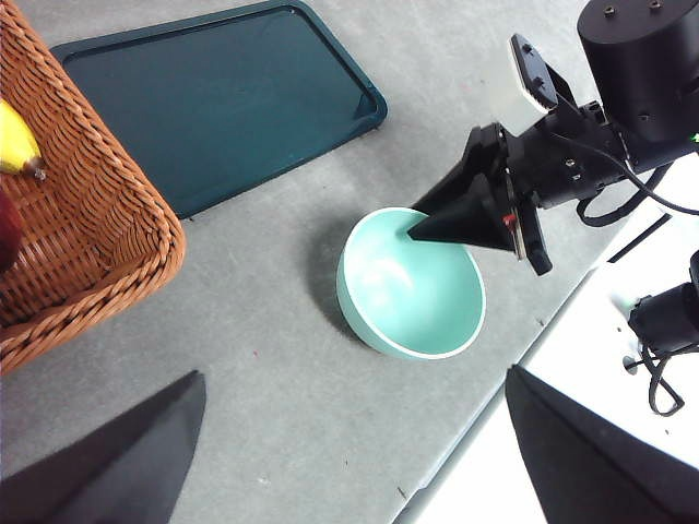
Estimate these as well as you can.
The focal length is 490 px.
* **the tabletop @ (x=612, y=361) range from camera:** 0.494 m
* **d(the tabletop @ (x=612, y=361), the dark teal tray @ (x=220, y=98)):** 0.444 m
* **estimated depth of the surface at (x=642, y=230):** 0.623 m
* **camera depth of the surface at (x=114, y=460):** 0.084 m
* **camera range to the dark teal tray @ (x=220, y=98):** 0.418 m
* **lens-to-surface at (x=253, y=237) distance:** 0.382 m
